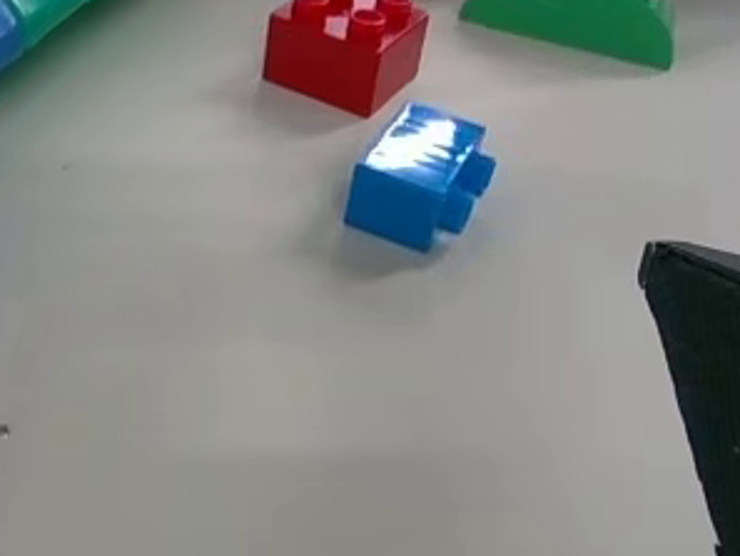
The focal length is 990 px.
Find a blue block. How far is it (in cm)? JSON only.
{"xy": [422, 178], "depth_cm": 19.5}
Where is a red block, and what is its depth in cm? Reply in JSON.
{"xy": [342, 51], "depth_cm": 24.0}
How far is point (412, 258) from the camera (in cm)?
19.7
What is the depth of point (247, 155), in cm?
22.3
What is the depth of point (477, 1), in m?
0.293
